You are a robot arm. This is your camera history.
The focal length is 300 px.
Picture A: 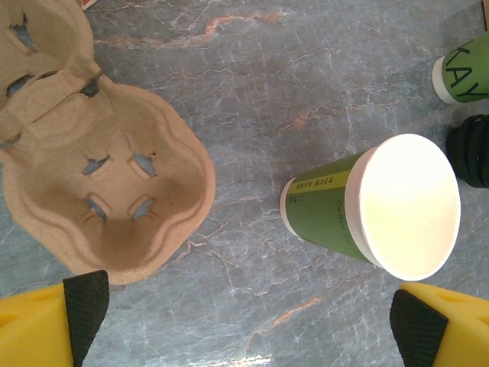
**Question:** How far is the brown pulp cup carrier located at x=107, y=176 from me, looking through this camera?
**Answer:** 8.4 inches

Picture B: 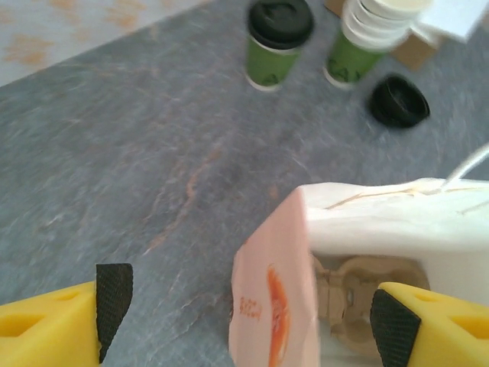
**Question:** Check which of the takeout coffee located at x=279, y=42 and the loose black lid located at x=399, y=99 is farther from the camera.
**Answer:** the loose black lid

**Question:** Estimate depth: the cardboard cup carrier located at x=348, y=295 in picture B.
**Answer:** 13.8 inches

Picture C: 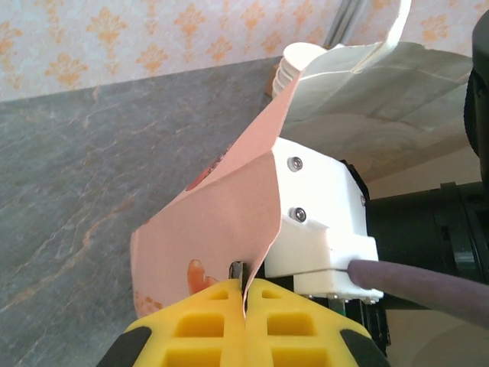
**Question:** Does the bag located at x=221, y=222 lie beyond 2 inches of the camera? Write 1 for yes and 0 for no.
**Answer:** 1

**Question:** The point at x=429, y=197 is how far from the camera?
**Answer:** 5.4 inches

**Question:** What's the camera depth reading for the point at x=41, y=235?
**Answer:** 13.3 inches

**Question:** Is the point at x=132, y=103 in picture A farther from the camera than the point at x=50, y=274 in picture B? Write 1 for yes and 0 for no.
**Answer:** 0

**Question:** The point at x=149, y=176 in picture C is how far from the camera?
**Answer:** 16.5 inches

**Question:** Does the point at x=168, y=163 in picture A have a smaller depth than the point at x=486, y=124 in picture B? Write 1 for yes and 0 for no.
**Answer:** 1

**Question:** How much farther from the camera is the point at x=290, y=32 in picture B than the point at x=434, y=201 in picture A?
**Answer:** 6.2 inches

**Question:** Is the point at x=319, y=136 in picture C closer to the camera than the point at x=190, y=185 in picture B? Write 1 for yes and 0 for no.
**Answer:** 1

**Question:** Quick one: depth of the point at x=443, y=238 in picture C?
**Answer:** 4.9 inches

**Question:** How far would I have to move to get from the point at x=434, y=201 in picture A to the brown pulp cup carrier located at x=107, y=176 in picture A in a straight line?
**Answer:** 9.0 inches

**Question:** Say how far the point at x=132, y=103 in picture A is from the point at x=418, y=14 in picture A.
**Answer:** 14.9 inches

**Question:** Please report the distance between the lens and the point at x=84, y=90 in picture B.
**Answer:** 17.1 inches

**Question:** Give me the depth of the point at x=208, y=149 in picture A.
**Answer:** 9.7 inches

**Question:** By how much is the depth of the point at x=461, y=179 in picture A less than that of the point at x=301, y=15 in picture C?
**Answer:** 11.5 inches

